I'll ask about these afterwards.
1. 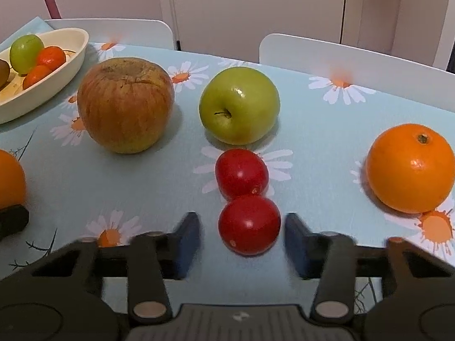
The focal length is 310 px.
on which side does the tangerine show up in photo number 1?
right
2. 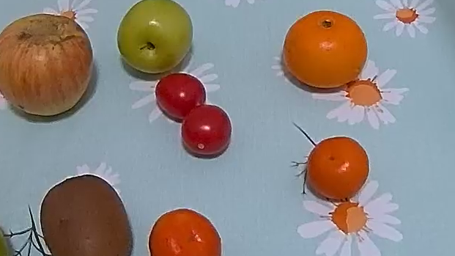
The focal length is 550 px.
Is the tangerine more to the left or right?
right
